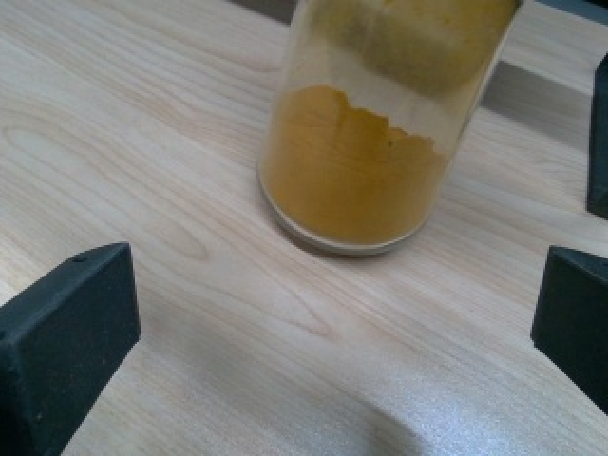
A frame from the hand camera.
The range from the camera to the spot at (274, 268) is 131 millimetres.
The range from the camera to the spot at (266, 206) is 148 millimetres.
The range from the camera to the spot at (532, 187) is 182 millimetres.
The range from the camera to the spot at (407, 230) is 137 millimetres.
The range from the camera to the spot at (19, 166) is 139 millimetres.
